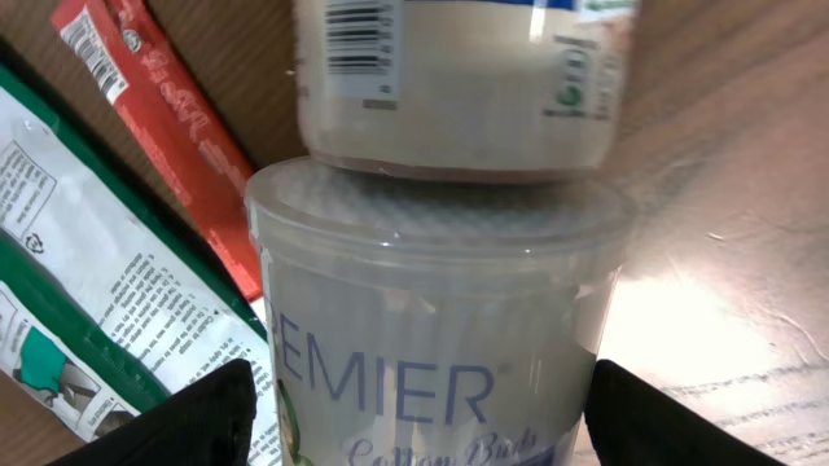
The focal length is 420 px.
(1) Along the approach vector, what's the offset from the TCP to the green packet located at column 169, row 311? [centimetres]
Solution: Close to 6.1cm.
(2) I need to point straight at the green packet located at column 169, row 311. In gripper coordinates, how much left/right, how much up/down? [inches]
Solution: Go 3.8in to the left and 1.0in down.
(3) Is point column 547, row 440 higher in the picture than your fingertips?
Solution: No.
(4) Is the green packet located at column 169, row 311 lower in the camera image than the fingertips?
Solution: No.
